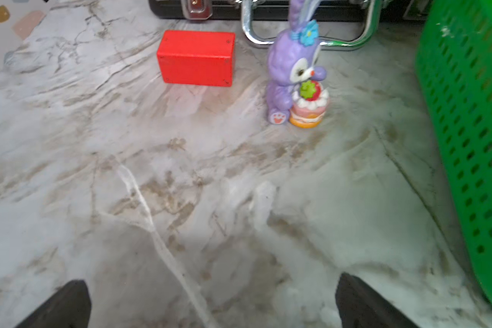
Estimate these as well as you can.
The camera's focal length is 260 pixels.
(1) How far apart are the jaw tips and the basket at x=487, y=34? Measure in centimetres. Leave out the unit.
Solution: 15.6
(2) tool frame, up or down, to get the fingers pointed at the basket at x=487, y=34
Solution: up
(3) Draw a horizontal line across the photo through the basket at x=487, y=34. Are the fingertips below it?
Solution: yes
